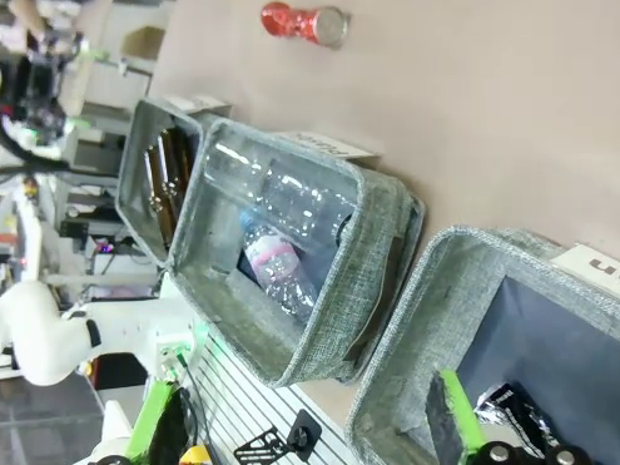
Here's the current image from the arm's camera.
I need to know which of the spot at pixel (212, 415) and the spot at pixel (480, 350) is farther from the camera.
The spot at pixel (212, 415), by depth.
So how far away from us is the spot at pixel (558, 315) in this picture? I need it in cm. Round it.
The spot at pixel (558, 315) sits about 32 centimeters away.
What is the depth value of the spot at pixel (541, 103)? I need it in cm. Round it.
About 35 centimeters.
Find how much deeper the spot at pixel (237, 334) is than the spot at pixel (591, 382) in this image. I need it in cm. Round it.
I'd say 20 centimeters.
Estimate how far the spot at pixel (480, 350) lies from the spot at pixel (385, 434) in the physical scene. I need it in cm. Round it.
~12 centimeters
